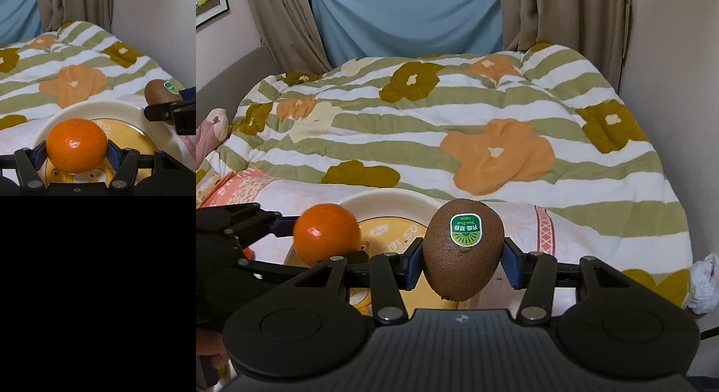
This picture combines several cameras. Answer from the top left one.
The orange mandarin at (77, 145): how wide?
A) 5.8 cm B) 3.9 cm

A

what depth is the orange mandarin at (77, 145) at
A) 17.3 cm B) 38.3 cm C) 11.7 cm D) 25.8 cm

C

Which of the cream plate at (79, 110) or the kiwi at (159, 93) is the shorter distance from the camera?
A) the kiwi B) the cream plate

A

